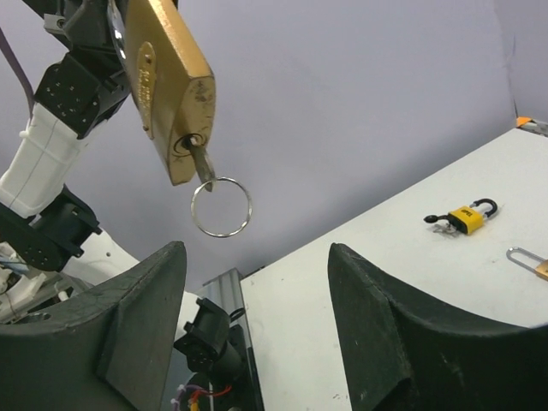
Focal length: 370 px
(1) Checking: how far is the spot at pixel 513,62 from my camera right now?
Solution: Roughly 792 mm.
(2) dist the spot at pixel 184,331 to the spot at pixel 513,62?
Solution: Best guess: 841 mm.
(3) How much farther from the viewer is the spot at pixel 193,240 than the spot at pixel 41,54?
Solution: About 213 mm further away.
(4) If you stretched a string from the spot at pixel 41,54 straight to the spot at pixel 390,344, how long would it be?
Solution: About 752 mm, straight-line.
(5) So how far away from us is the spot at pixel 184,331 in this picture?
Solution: It's 542 mm away.
